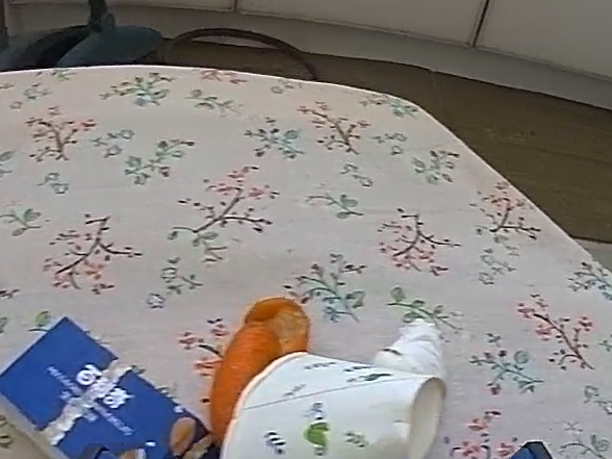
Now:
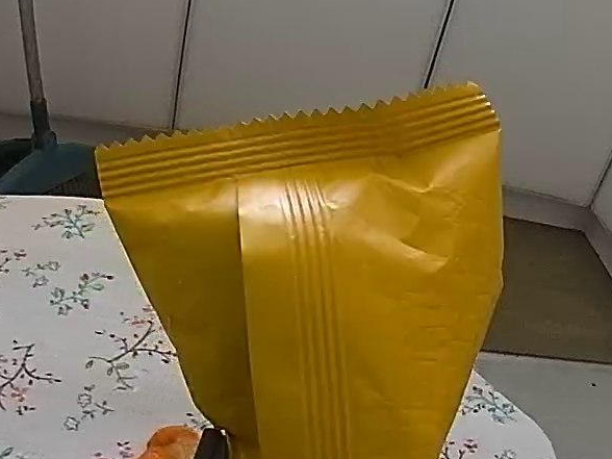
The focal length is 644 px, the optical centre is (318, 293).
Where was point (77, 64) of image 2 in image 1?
out of view
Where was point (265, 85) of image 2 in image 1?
out of view
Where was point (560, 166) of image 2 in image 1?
out of view
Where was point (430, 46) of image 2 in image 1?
out of view
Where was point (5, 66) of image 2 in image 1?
out of view
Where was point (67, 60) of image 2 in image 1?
out of view
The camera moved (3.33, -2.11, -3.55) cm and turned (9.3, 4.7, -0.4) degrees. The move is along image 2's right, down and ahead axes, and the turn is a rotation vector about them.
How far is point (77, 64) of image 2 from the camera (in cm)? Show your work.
Same point in image 1: out of view, so can't triangulate
Depth ≈ 94.7 cm
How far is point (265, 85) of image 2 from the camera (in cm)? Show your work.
Same point in image 1: out of view, so can't triangulate
Depth ≈ 100.4 cm
